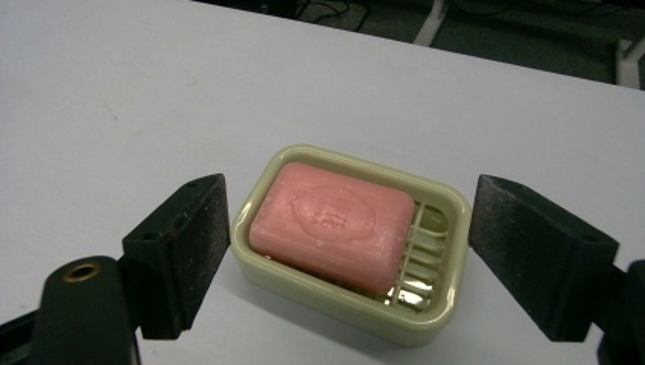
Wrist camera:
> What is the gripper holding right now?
Nothing; its jaws are open.
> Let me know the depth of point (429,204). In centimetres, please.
19.6 centimeters
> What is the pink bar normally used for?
It is soap, used for washing hands or the body.
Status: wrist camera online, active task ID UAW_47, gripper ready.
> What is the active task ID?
The active task ID is UAW_47.
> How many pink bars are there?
One.
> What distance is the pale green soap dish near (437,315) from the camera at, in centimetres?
15.2 centimeters
